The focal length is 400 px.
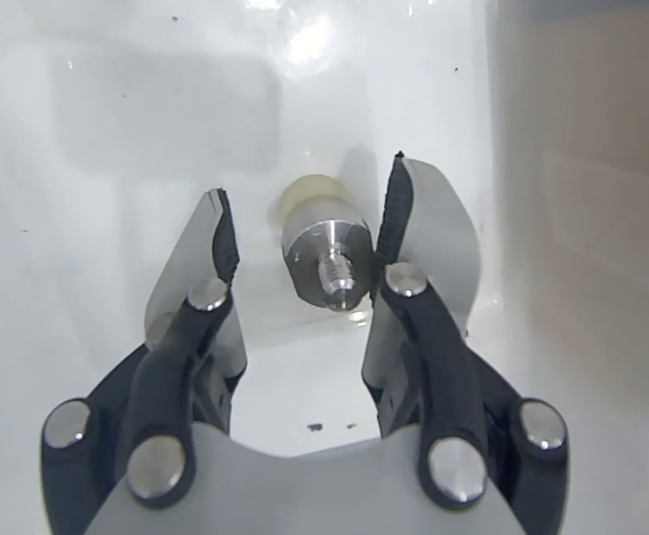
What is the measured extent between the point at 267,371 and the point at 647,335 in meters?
0.133

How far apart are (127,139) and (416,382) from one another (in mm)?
115

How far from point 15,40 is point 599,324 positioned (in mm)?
199

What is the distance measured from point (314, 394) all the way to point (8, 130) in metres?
0.152

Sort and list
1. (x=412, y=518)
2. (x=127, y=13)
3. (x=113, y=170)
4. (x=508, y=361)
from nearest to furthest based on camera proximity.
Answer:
(x=412, y=518) < (x=127, y=13) < (x=113, y=170) < (x=508, y=361)

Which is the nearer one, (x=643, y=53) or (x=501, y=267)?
(x=643, y=53)

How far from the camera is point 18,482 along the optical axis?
0.191m

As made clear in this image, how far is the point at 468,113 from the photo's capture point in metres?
0.136

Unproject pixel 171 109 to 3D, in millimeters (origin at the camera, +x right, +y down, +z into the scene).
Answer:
(-51, -51, 124)

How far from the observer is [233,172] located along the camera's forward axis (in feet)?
0.447

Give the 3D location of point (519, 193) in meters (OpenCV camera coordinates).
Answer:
(0.070, -0.026, 0.143)

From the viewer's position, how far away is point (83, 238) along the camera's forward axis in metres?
0.141

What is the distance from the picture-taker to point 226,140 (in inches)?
5.15

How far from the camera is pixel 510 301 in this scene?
6.64 inches

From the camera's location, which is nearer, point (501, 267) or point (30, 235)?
point (30, 235)

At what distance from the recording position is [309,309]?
0.543 ft

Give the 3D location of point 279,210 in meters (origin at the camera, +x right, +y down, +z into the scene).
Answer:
(-0.017, -0.020, 0.144)

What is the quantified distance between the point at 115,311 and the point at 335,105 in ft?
0.368

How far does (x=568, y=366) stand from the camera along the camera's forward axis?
147 millimetres

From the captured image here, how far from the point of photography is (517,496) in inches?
2.64

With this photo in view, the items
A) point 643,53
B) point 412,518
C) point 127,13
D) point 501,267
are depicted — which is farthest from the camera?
point 501,267

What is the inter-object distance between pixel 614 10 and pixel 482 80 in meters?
0.051
